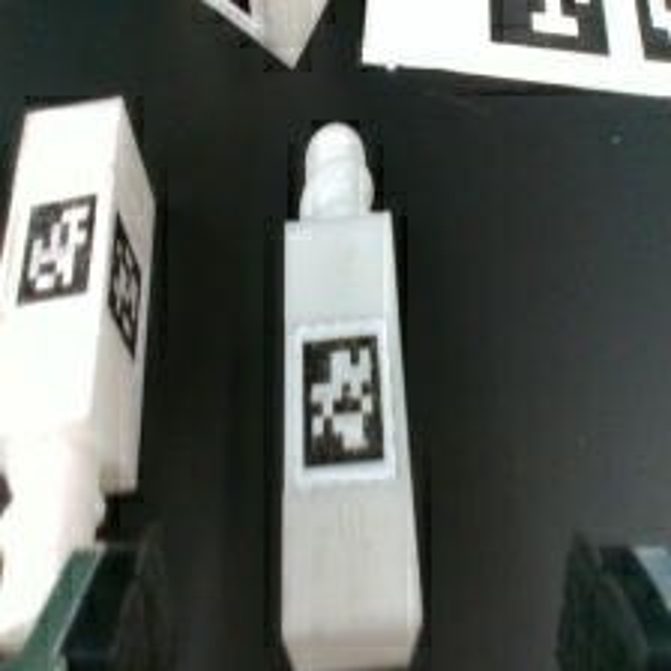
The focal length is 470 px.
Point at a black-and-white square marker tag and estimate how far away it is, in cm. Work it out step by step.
Position in the image: (58, 238)
Endpoints: (26, 247), (91, 253)
Span in the image = √((91 − 26)² + (253 − 247)²) = 65 px
True span ≈ 2.0 cm
Depth = focal length × true span ÷ span in the image = 470 × 2.0 ÷ 65 = 14.5 cm
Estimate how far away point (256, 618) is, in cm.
13.2
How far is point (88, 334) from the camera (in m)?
0.127
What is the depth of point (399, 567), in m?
0.104
